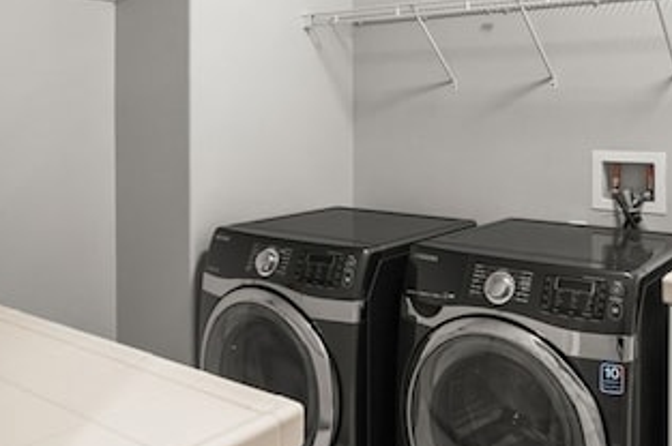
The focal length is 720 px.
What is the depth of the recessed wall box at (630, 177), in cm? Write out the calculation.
Edges: (591, 182), (666, 182)
Physical span ≈ 24.8 cm
Span in the image = 666 - 591 = 75 px
Distance from the camera = focal length × physical span / span in the image = 720 × 24.8 / 75 = 238.1 cm
